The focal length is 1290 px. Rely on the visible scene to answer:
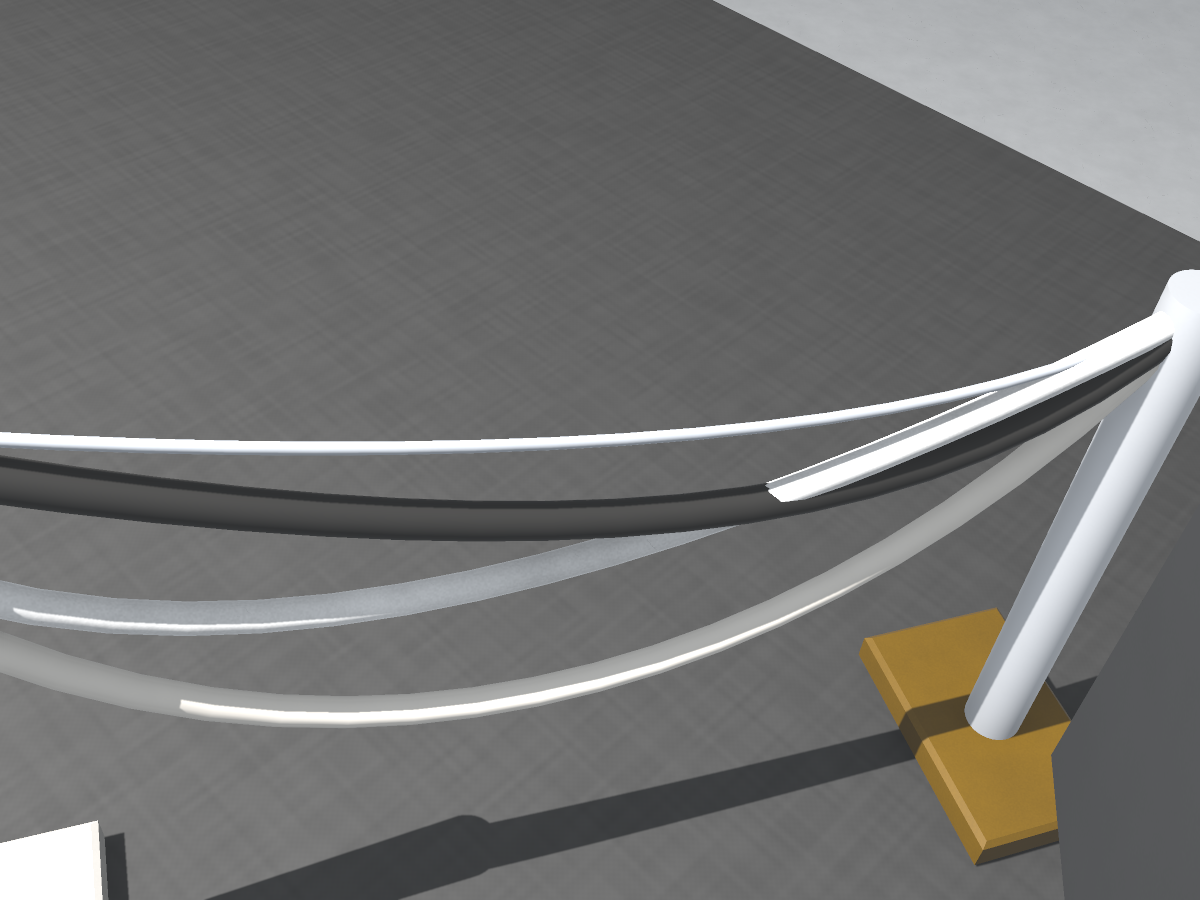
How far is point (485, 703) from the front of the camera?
1.221 ft

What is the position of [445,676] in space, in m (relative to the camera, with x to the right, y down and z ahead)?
(-0.060, 0.088, 0.504)

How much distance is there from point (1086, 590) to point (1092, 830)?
10.9cm

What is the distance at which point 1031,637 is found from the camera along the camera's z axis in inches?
17.38

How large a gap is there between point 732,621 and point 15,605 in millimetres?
199

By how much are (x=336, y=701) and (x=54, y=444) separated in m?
0.12

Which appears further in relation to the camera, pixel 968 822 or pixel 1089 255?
pixel 1089 255

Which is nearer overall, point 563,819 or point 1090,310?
point 563,819

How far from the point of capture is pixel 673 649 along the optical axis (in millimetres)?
386

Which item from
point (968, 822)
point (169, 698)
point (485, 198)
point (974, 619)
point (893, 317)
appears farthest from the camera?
point (485, 198)

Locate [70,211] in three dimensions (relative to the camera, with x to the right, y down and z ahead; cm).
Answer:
(-28.6, -12.9, 69.8)

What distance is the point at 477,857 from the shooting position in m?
0.45

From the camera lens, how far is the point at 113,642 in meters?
0.50

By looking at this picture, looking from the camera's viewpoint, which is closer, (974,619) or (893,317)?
(974,619)

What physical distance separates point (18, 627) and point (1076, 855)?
39.3 centimetres

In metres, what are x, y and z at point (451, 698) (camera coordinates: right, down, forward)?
(-0.042, 0.071, 0.369)

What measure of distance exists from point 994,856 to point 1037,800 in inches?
1.02

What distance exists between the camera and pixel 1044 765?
47.7 cm

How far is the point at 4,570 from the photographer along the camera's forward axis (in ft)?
1.72

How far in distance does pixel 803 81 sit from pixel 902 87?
1528 mm

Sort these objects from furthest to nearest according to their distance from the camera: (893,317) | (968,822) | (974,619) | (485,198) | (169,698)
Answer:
(485,198) > (893,317) > (974,619) > (968,822) > (169,698)

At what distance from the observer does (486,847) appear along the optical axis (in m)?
0.46

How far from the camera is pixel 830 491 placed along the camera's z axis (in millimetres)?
351
